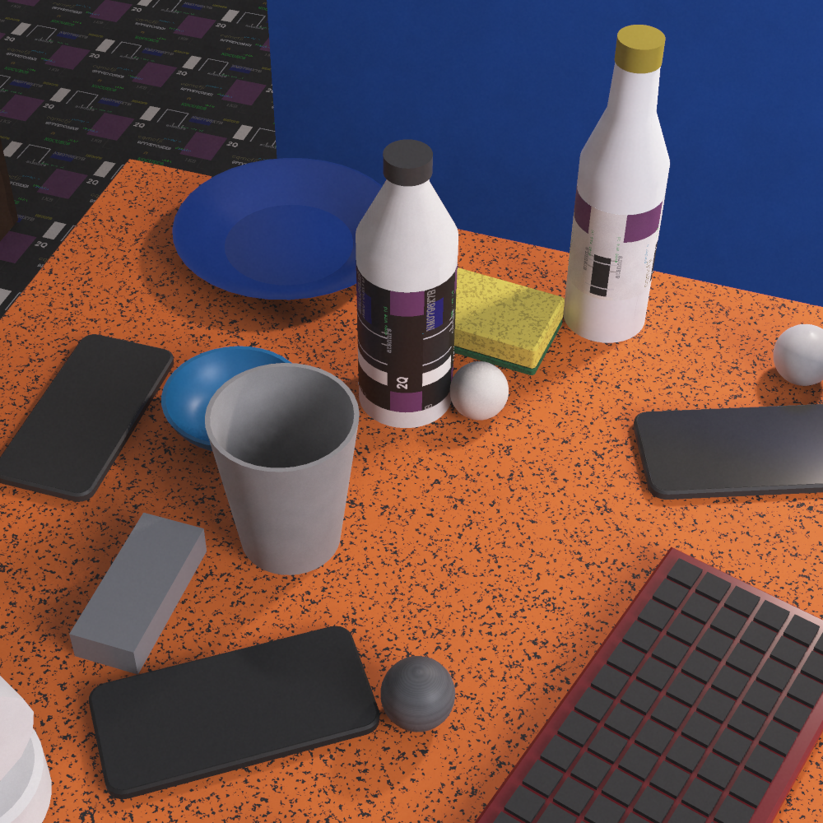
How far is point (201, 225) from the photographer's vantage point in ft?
3.77

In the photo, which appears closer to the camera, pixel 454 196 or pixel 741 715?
pixel 741 715

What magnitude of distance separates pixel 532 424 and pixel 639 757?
0.904ft

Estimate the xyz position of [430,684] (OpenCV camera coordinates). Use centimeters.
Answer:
(1.0, 14.9, 82.0)

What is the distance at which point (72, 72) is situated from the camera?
2.58 m

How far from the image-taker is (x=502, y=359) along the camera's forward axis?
3.453 feet

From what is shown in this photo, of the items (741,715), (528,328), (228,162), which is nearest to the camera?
(741,715)

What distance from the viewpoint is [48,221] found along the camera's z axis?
2.28 metres

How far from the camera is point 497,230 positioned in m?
1.57

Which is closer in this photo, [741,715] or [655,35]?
[741,715]

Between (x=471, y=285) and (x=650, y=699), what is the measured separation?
36.0 centimetres

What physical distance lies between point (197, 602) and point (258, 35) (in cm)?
193.1

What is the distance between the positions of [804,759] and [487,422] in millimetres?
316

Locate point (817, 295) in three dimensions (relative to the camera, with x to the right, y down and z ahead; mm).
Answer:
(406, -116, 1496)

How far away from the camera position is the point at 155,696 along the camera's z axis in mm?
850

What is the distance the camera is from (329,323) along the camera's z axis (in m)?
1.09

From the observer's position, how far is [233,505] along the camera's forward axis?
2.924 feet

